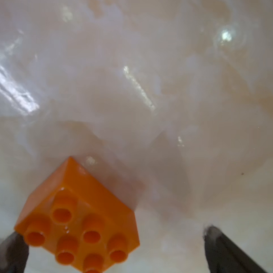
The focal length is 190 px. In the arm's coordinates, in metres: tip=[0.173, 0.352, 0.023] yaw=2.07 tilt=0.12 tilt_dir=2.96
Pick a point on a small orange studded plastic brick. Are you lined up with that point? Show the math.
Small orange studded plastic brick: pixel (80, 226)
Where the gripper would land: (114, 241)
Gap right in the image ≈ -0.015 m
Gap up in the image ≈ 0.018 m
Image right, in the arm's axes = (cos(yaw), sin(yaw)) = (cos(2.07), sin(2.07)) = (-0.479, 0.878)
Image up, in the arm's axes = (-sin(yaw), cos(yaw)) = (-0.878, -0.479)
Move = gap right × image right + gap up × image up = -0.015 × (-0.479, 0.878) + 0.018 × (-0.878, -0.479) = (-0.009, -0.022) m
Target = tip + move = (0.173, 0.352) + (-0.009, -0.022) = (0.164, 0.330) m
Length of the move = √((-0.009)² + (-0.022)²) = 0.024 m
Lined up (within 0.02 m)? 0.024 ≥ 0.02, so no
